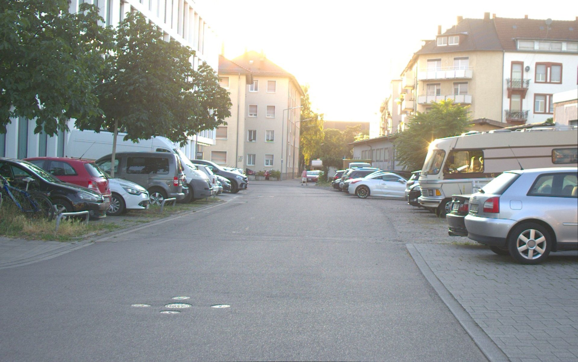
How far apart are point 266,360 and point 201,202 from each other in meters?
28.6

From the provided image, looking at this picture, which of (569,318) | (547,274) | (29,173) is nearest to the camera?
(569,318)

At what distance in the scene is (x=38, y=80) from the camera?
64.7 feet

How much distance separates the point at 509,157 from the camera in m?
31.1

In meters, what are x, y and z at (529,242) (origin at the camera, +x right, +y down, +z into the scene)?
(3.58, 0.96, 15.25)

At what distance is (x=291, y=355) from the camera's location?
8.16 meters

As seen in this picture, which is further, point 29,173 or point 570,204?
point 29,173

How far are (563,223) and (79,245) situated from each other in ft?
27.6

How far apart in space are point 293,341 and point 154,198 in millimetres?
20144

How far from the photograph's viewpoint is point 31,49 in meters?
19.9

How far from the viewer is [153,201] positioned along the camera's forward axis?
28422 mm

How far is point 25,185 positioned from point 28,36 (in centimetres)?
319

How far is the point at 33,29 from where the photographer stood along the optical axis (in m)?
20.3

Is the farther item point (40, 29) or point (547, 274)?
point (40, 29)

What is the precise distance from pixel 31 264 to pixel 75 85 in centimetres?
622

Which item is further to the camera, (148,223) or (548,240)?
(148,223)

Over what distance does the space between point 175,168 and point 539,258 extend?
1950 cm

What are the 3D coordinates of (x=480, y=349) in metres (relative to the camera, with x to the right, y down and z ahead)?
(1.60, 1.42, 8.55)

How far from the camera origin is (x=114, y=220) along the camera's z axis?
78.3 feet

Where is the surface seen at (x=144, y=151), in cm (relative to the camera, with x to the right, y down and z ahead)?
(-460, -81, 3326)

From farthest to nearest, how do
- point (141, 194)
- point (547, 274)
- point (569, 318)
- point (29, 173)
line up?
point (141, 194), point (29, 173), point (547, 274), point (569, 318)

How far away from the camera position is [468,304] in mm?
11069

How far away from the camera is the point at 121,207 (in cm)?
2805
